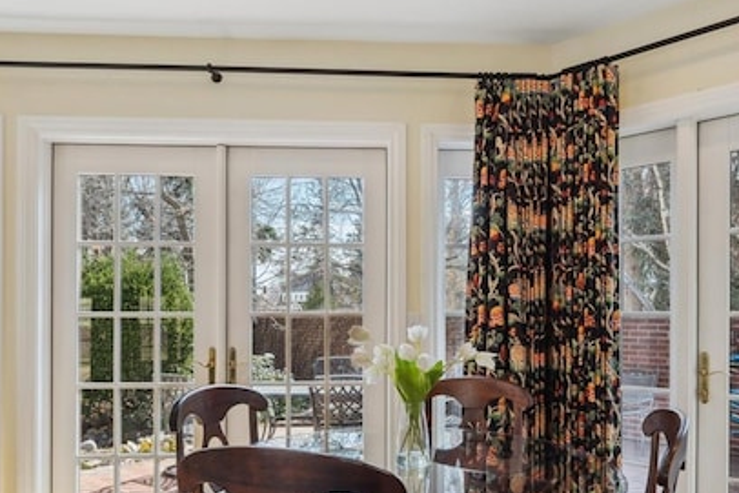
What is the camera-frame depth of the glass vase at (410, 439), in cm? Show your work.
Opposite edges: (412, 404), (412, 474)
Physical size parallel to the image plane ≈ 23.0 cm
Size in the image = 474 - 404 = 70 px
Focal length ≈ 600 px
Distance = focal length × physical size / size in the image = 600 × 23.0 / 70 = 197.1 cm
